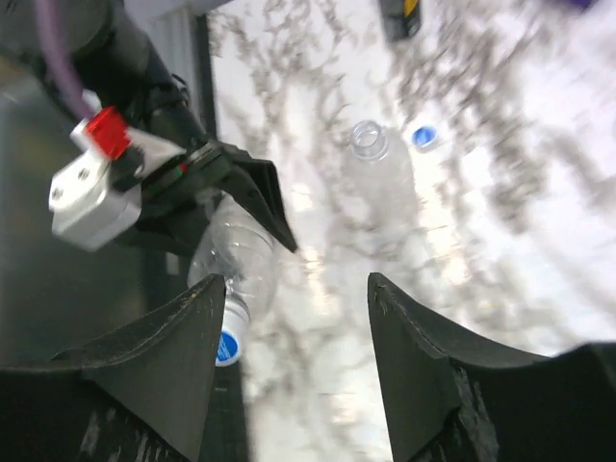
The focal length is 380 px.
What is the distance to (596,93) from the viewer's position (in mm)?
486

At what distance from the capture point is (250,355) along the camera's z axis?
0.504 metres

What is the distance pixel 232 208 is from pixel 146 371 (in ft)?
0.751

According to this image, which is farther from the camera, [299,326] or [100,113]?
[299,326]

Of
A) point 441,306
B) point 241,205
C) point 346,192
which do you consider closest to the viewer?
point 241,205

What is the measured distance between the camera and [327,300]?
0.498m

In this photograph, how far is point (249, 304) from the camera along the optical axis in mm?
265

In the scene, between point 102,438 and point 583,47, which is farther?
point 583,47

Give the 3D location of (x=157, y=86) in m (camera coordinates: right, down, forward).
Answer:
(-0.109, -0.105, 0.267)

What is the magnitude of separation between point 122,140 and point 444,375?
0.612 feet

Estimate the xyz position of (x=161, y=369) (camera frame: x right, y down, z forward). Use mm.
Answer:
(-34, 31, 84)

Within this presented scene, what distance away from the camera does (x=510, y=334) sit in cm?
43.6

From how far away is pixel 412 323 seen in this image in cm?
9.2

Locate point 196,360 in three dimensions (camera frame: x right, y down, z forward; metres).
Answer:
(-0.033, 0.037, 0.110)

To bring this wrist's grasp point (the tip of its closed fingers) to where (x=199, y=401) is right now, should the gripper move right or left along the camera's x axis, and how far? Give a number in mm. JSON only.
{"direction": "left", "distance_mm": 27}

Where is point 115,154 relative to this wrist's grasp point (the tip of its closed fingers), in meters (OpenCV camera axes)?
(-0.092, -0.059, 0.040)

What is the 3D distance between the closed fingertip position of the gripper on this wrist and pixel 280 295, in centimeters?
37.4

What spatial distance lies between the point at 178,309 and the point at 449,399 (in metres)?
0.075

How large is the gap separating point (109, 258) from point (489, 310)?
557mm

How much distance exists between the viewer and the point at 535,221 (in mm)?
462

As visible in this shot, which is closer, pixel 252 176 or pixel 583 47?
pixel 252 176

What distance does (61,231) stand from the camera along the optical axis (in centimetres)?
19.1

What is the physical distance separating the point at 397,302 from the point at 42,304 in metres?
0.666

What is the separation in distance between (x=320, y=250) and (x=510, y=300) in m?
0.243

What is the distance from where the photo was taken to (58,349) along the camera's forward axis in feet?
1.859

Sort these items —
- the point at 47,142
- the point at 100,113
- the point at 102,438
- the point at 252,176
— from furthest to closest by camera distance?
1. the point at 47,142
2. the point at 252,176
3. the point at 100,113
4. the point at 102,438

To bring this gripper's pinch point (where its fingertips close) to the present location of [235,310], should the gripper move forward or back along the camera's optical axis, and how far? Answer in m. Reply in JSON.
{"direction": "forward", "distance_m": 0.080}
